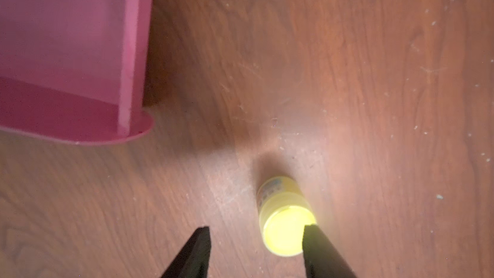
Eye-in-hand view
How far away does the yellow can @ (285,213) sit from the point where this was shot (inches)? 4.5
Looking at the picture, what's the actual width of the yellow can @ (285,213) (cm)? 3.2
